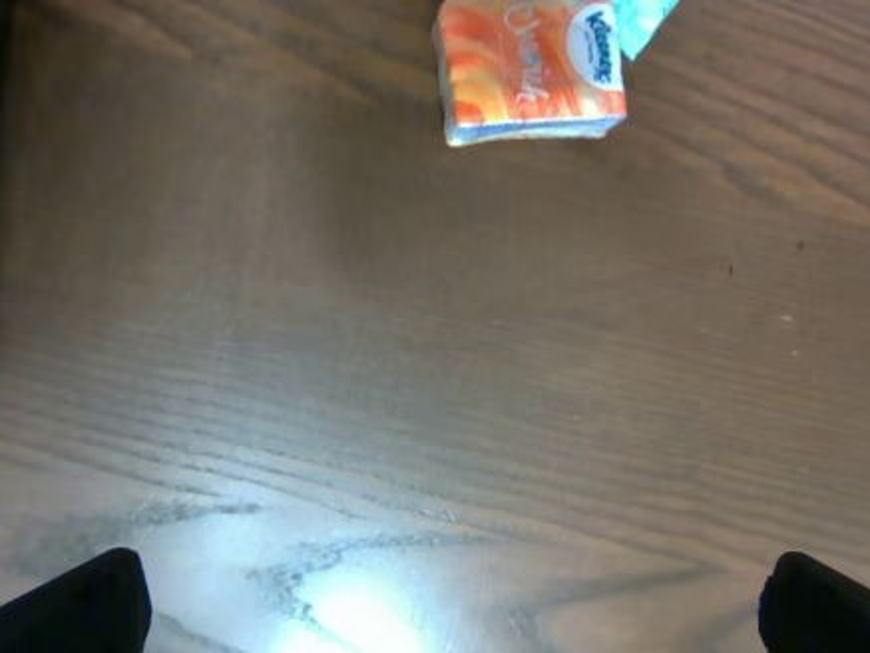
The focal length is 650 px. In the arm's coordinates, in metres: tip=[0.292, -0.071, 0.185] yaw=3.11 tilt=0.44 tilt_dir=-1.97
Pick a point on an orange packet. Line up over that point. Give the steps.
Orange packet: at (528, 50)
Going straight down, the gripper lands at: (373, 412)
Error right in the image ≈ 0.056 m
Error up in the image ≈ 0.146 m
Image right, in the arm's axes = (cos(yaw), sin(yaw)) = (cos(3.11), sin(3.11)) = (-1.000, 0.032)
Image up, in the arm's axes = (-sin(yaw), cos(yaw)) = (-0.032, -1.000)
Move = error right * image right + error up * image up = 0.056 * (-1.000, 0.032) + 0.146 * (-0.032, -1.000) = (-0.061, -0.144) m
Goal = tip + move = (0.292, -0.071) + (-0.061, -0.144) = (0.231, -0.215) m
Length of the move = sqrt((-0.061)^2 + (-0.144)^2) = 0.156 m
Lined up before moving (within 0.02 m)? 0.156 >= 0.02, so no
